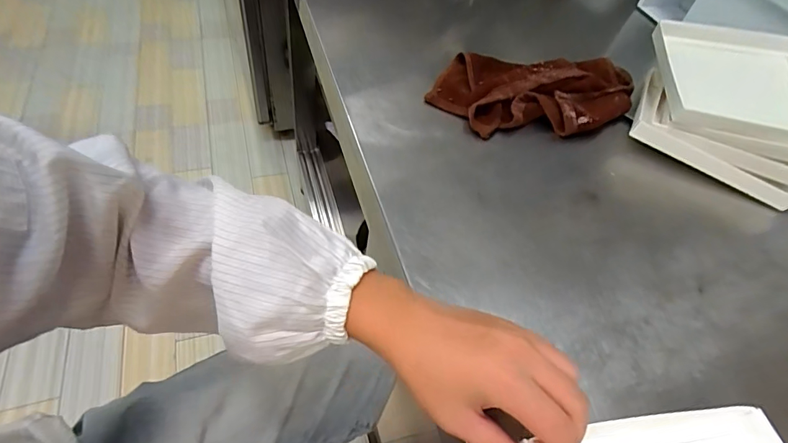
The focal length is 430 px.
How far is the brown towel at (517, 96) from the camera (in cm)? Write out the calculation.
Opposite edges: (424, 96), (631, 103)
Physical size ≈ 26.0 cm
Apparent size = sqrt((631 - 424)^2 + (103 - 96)^2) = 207 px
Distance from the camera = focal length * physical size / apparent size = 430 * 26.0 / 207 = 54.0 cm
